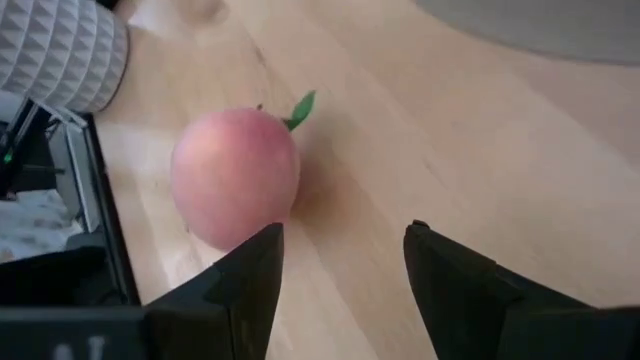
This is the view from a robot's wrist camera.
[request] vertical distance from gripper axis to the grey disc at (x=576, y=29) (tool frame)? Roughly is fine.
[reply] Up 0.07 meters.
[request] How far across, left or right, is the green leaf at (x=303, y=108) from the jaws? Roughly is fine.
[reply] Left 0.02 meters.
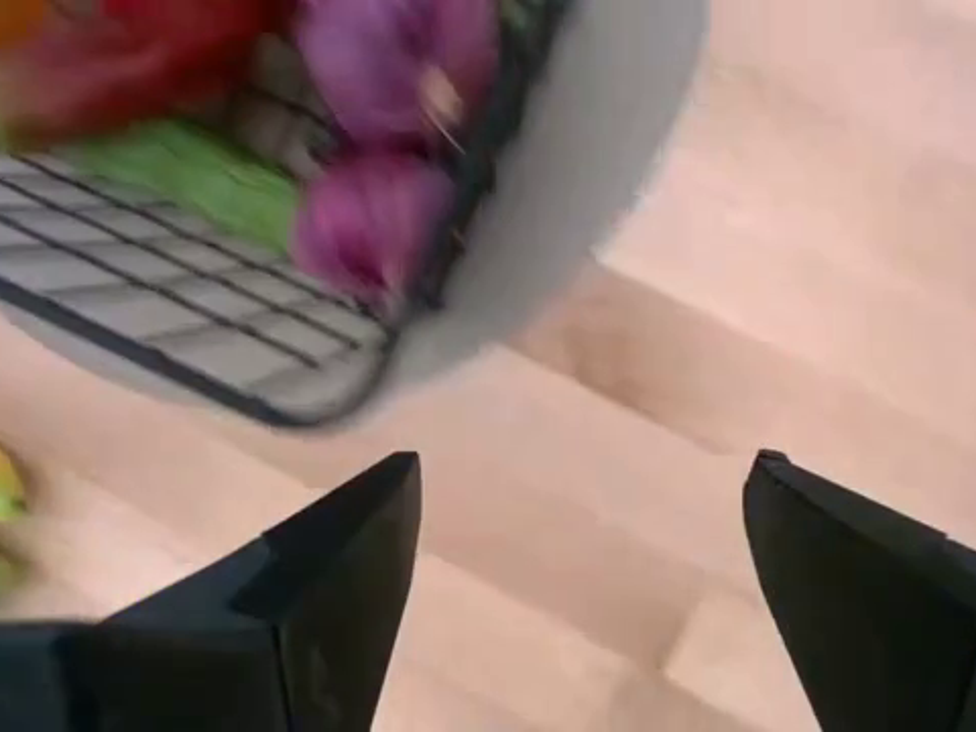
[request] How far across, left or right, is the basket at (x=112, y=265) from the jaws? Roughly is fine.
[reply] Left 0.20 meters.
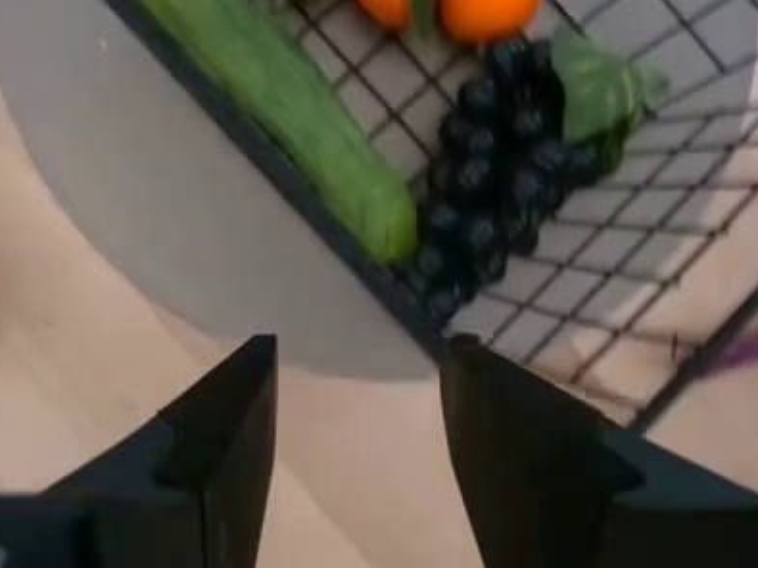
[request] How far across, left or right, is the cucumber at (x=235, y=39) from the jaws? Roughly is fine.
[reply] Left 0.04 meters.
